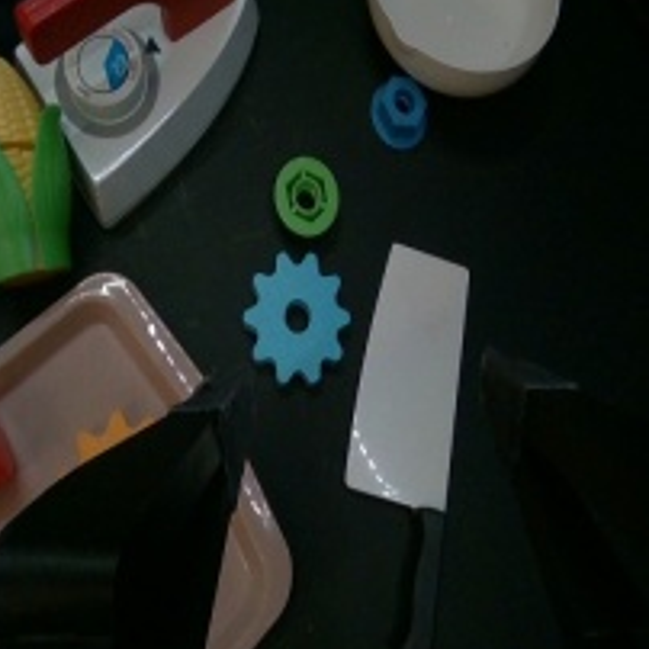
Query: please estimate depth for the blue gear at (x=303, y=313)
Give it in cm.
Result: About 25.8 cm
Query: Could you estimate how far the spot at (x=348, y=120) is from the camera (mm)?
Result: About 292 mm
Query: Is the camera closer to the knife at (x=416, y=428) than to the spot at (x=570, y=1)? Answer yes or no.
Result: Yes
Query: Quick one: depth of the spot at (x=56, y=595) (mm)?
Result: About 72 mm
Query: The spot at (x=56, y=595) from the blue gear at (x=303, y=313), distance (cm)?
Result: About 19.1 cm
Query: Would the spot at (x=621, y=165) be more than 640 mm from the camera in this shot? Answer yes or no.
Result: No
